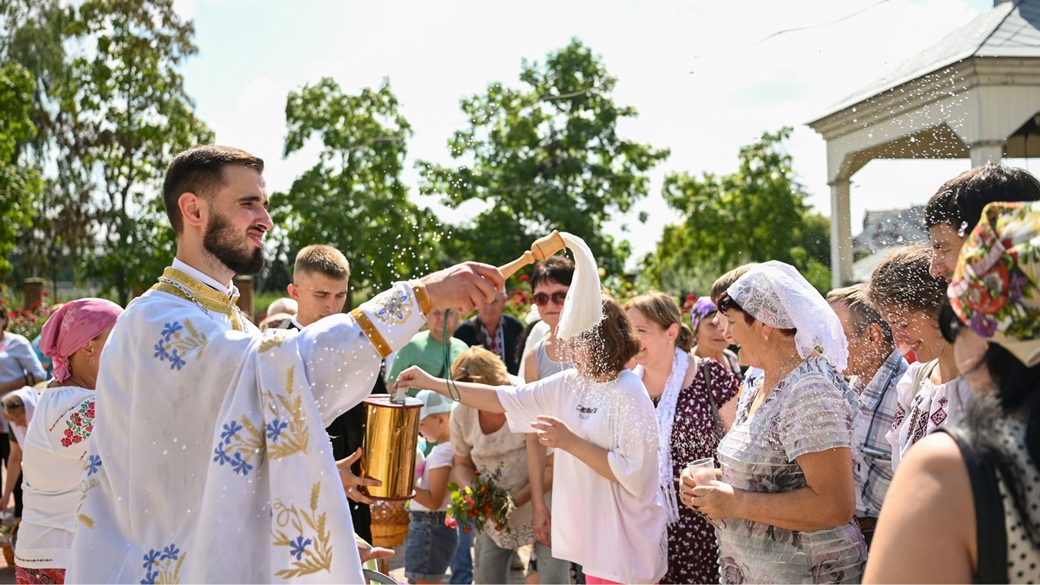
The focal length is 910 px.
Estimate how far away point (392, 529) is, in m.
4.578
